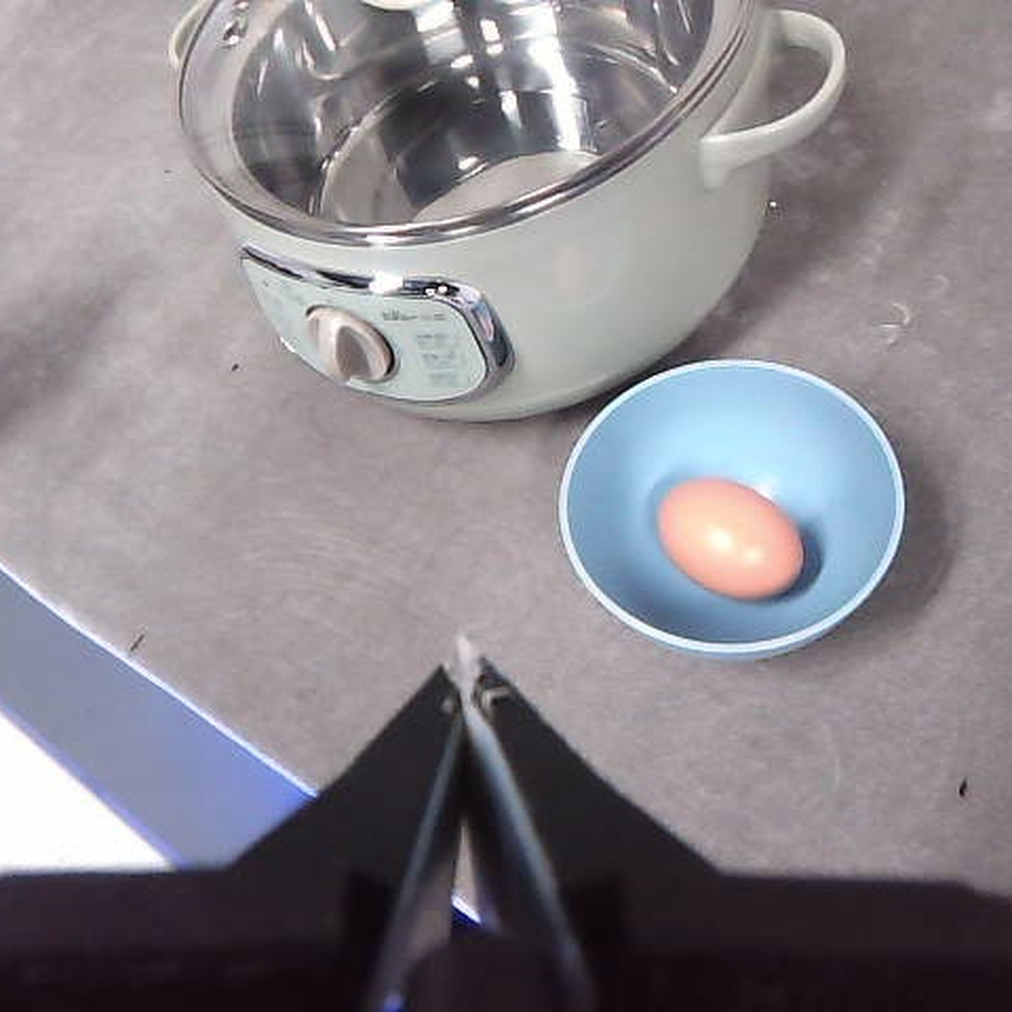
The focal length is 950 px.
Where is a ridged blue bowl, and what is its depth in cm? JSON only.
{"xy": [719, 431], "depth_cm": 39.0}
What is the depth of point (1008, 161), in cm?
45.0
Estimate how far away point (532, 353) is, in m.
0.38
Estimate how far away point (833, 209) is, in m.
0.46
